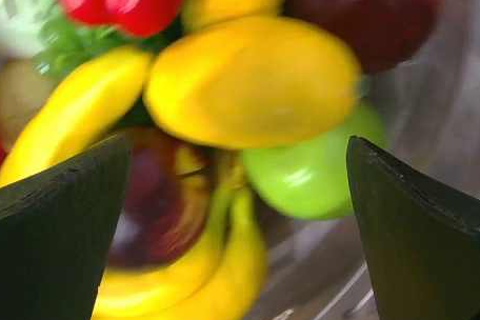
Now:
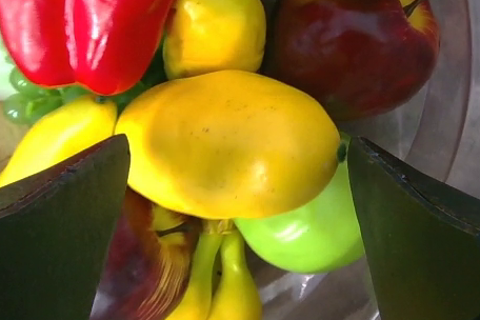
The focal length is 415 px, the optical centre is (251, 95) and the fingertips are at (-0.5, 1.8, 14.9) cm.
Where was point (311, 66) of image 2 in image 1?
[326, 17]
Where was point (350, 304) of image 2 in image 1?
[345, 267]
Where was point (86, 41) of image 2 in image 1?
out of view
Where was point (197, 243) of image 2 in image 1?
[214, 189]
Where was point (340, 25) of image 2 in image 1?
out of view
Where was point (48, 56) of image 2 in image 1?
out of view
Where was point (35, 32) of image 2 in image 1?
out of view
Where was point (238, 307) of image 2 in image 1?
[246, 257]
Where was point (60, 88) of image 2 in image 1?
[95, 35]
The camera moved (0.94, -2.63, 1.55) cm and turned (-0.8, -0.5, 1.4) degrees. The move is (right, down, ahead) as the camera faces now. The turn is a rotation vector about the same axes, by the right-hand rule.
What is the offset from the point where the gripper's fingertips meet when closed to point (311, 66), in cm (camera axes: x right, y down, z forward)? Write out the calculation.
Match in image 1: (326, 17)
Lens distortion: small
With the camera's turn undone = (326, 17) rotated by (0.8, 0.5, -1.4) degrees = (328, 9)
Shift in y = 9 - 66 = -57 px
Pixels from centre = 9 - 95 = -86 px
Depth = (focal length × move down - pixels from centre × move ahead) / shift = (415 × (-2.63) - (-86) × 1.55) / (-57) = (-1091.45 - (-133.3)) / (-57) = -958.15 / (-57) = 16.8 cm
Right of the camera = (x - centre x) × depth / focal length = (311 - 251) × 16.8 / 415 = 2.4 cm
Down from the camera = (y - centre y) × depth / focal length = (66 - 95) × 16.8 / 415 = -1.2 cm
From the fingertips = (right, down, depth) - fingertips = (2.4, -1.2, 16.8) - (-0.5, 1.8, 14.9) = (2.9, -3.0, 1.9) cm
Between the fingers? no
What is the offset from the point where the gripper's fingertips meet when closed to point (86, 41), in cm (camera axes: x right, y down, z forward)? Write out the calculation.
Match in image 1: out of view, so can't triangulate
Depth by eye ≈ 14.3 cm
Right of the camera = (x - centre x) × depth / focal length = (86 - 251) × 14.3 / 415 = -5.7 cm
Down from the camera = (y - centre y) × depth / focal length = (41 - 95) × 14.3 / 415 = -1.9 cm
From the fingertips = (right, down, depth) - fingertips = (-5.7, -1.9, 14.3) - (-0.5, 1.8, 14.9) = (-5.2, -3.7, -0.6) cm
Between the fingers? no
